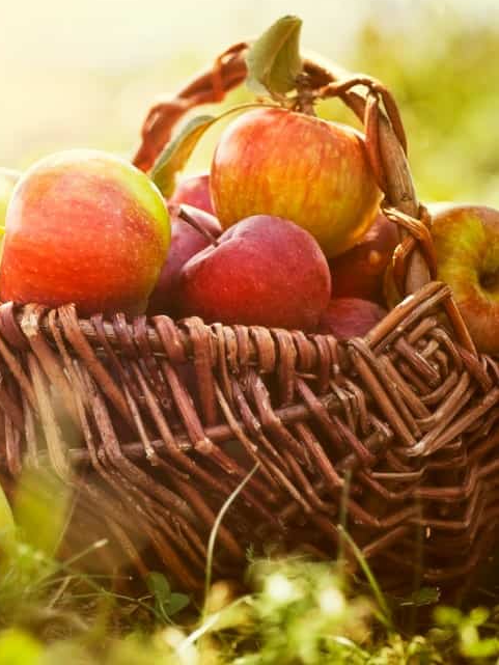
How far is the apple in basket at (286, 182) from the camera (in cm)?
146.3
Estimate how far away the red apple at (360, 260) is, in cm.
147.2
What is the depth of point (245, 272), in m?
1.397
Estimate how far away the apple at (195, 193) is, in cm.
154.4
